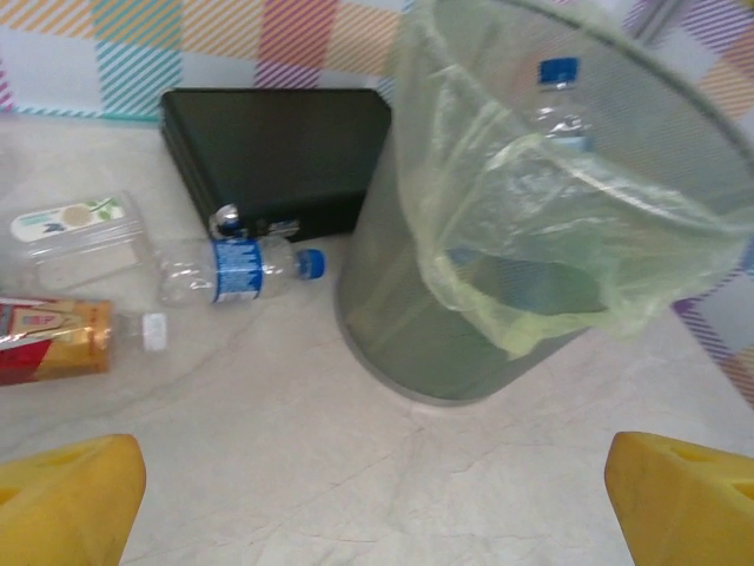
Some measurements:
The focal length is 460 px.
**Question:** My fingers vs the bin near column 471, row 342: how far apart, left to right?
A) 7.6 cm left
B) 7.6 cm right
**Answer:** B) 7.6 cm right

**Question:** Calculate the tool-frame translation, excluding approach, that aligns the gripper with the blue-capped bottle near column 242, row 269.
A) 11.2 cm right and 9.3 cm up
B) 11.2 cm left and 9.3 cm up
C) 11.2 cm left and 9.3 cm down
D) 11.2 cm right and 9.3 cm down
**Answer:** C) 11.2 cm left and 9.3 cm down

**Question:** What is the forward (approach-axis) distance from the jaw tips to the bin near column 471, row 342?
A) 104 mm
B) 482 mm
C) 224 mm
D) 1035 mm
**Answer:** C) 224 mm

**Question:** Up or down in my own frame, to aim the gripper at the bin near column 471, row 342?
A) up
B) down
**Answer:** B) down

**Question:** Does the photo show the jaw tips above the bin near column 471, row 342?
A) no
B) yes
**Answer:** A) no

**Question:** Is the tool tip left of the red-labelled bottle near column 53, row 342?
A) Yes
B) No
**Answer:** B) No

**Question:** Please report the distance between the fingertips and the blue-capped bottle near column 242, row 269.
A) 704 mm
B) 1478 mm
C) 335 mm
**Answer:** C) 335 mm

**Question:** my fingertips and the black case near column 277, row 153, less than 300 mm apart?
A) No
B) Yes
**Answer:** A) No

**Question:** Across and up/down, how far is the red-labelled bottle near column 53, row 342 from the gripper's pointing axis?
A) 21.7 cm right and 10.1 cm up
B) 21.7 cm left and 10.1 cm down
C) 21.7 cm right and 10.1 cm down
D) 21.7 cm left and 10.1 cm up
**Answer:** B) 21.7 cm left and 10.1 cm down

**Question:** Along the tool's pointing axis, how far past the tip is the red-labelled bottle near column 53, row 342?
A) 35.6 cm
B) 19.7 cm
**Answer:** B) 19.7 cm

